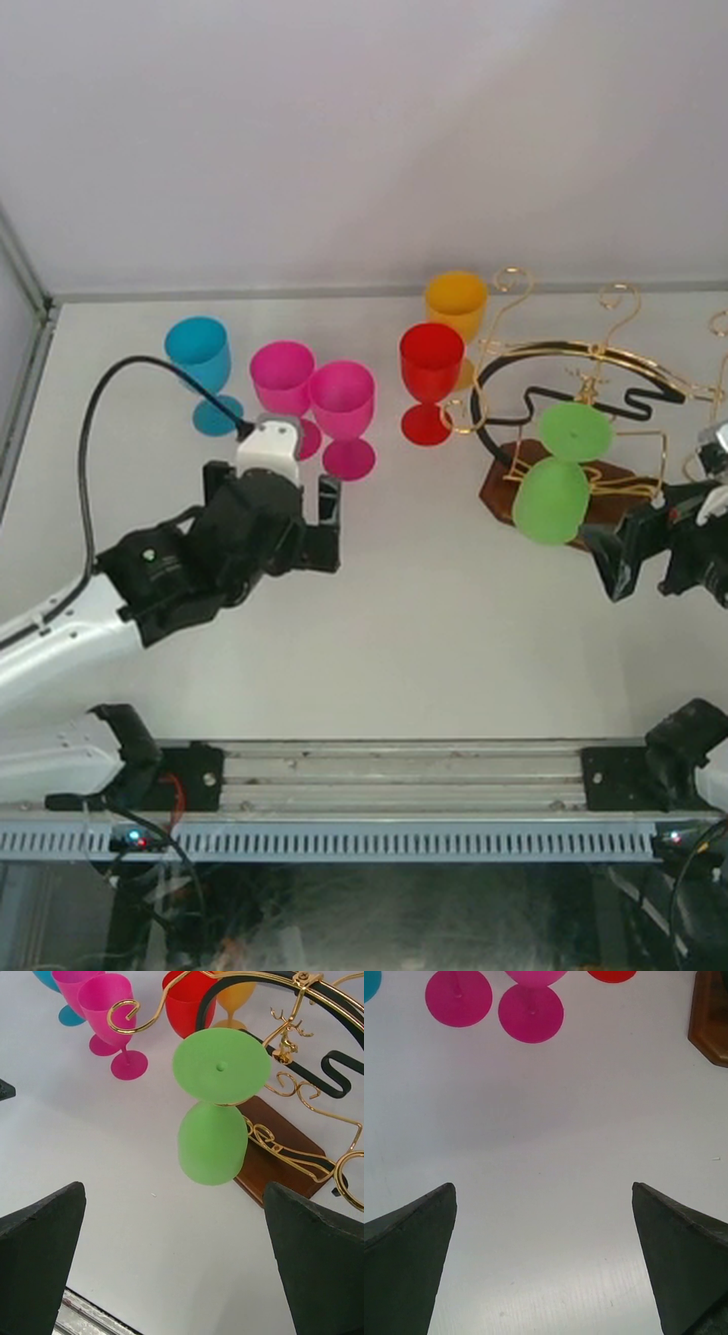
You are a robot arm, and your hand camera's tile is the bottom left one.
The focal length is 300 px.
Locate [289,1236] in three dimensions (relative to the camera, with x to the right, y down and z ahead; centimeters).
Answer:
(4.2, 3.3, 11.7)

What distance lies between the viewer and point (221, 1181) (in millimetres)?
347

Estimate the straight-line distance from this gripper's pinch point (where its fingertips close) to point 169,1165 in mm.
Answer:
344

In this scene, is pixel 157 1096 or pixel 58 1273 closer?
pixel 58 1273

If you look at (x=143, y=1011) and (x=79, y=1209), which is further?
(x=143, y=1011)

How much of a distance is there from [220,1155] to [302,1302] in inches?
8.20

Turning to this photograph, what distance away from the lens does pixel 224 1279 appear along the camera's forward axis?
1.365 feet

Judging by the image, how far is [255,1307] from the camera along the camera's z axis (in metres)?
0.399

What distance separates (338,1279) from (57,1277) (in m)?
0.097

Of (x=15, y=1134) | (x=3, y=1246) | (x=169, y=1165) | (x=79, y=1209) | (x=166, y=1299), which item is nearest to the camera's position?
(x=3, y=1246)

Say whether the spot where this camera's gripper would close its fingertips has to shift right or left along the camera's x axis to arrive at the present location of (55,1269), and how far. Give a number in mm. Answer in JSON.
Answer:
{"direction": "left", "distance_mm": 43}

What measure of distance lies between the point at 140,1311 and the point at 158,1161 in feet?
0.735

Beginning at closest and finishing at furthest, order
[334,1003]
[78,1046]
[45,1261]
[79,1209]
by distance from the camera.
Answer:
[45,1261]
[79,1209]
[334,1003]
[78,1046]

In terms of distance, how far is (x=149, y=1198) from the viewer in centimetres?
47.1

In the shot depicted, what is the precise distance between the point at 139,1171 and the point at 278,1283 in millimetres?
266

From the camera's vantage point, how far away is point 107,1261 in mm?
437

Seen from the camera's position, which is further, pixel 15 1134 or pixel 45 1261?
pixel 15 1134

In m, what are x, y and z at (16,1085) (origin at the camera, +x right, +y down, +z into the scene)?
(-0.334, -0.135, 0.587)

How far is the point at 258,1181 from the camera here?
45.8 cm

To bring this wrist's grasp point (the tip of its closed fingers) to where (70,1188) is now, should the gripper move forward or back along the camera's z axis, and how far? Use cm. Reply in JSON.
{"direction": "back", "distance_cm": 2.1}

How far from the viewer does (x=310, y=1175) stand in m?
0.450

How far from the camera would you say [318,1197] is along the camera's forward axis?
45.4 cm

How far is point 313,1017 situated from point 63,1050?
1.716ft

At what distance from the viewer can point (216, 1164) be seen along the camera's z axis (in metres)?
0.317

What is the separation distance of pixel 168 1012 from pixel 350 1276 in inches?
17.84

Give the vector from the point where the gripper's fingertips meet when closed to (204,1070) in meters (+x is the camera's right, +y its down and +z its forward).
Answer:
(0.022, -0.080, 0.078)

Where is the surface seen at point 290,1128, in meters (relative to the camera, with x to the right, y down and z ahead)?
(0.181, -0.041, 0.495)
